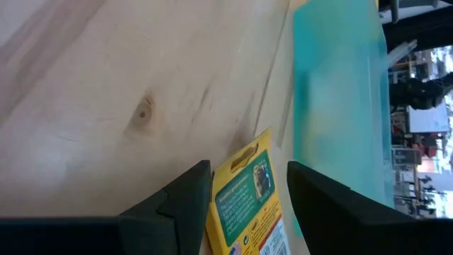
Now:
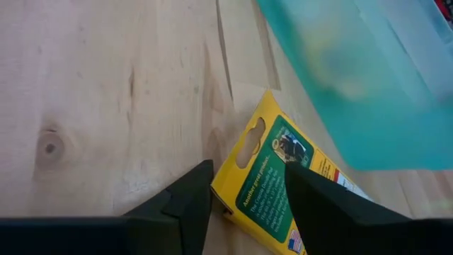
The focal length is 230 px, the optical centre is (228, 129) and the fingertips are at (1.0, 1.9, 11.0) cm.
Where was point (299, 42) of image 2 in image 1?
[308, 122]
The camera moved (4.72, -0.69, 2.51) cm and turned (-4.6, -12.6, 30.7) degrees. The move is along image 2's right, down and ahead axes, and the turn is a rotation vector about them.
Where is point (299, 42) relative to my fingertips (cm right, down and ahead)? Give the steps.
Match in image 1: (308, 122)
Lens distortion: small
With the camera's turn undone = (308, 122) rotated by (4.6, 12.6, -30.7) degrees = (347, 44)
Parallax in x = 347 - 299 = 48 px
Pixels from centre = 347 - 228 = 119 px
Depth = (focal length * move right - pixels from centre * move ahead) / parallax = (230 * 4.72 - 119 * 2.51) / 48 = (1085.6 - 298.69) / 48 = 786.91 / 48 = 16.4 cm
Right of the camera = (x - centre x) * depth / focal length = (299 - 228) * 16.4 / 230 = 5.1 cm
Down from the camera = (y - centre y) * depth / focal length = (42 - 129) * 16.4 / 230 = -6.2 cm
Offset = (right, down, depth) - fingertips = (5.1, -6.2, 16.4) - (1.0, 1.9, 11.0) = (4.1, -8.1, 5.4) cm
Between the fingers? no
